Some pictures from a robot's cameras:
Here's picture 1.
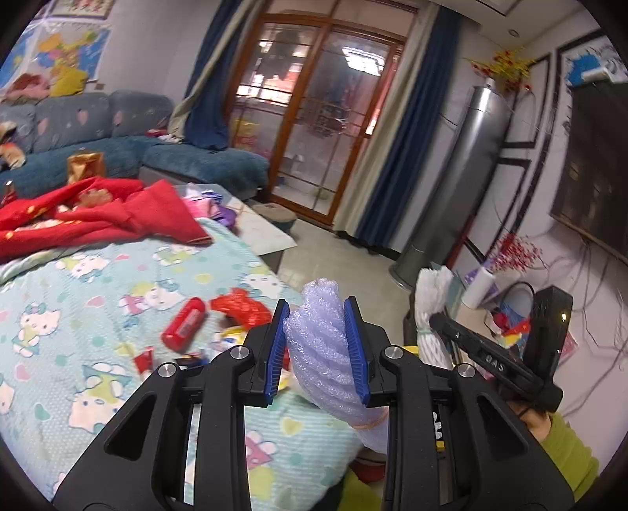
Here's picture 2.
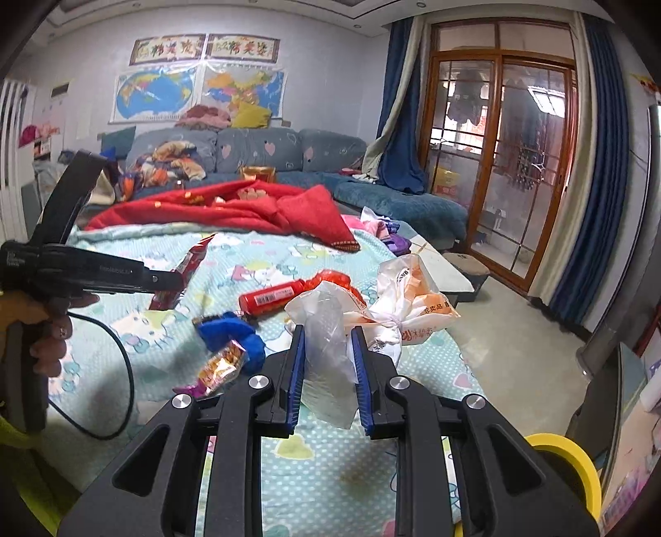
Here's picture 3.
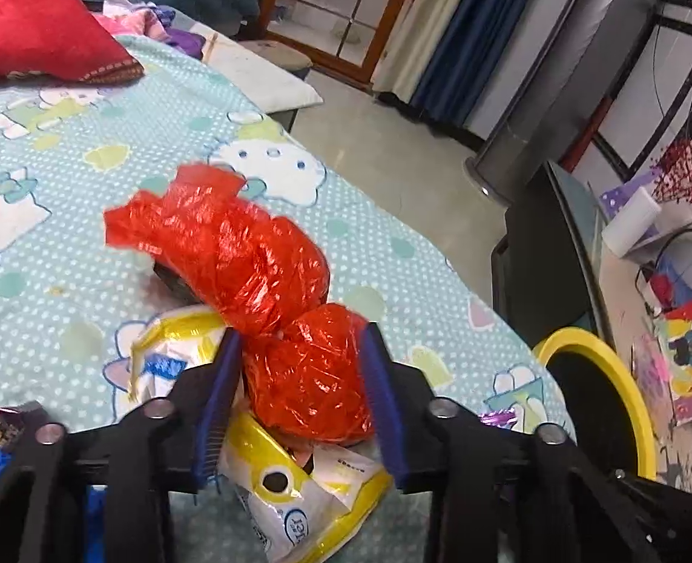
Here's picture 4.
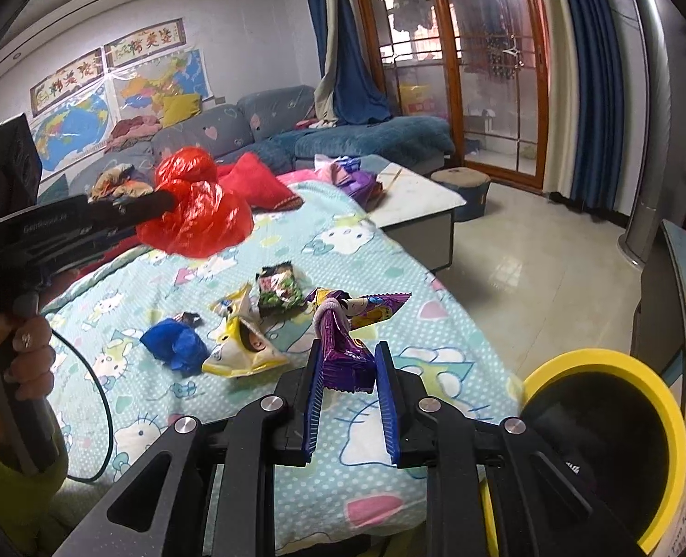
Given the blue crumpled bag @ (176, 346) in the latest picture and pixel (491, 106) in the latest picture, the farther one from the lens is pixel (491, 106) in the latest picture.
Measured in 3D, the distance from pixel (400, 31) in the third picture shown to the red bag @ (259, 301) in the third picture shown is 1.94 m.
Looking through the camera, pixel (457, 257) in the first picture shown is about 1.77 m away.
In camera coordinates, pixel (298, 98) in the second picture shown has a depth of 2.59 m.
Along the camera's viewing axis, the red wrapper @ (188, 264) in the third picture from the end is 0.23 m out.
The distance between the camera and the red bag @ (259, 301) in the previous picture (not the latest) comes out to 0.11 m.
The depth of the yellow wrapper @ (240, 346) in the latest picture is 0.23 m.
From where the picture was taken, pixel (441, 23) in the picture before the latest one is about 1.44 m away.
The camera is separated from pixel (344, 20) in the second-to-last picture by 1.84 m.
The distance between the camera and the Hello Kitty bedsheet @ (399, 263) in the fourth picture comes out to 0.33 m.
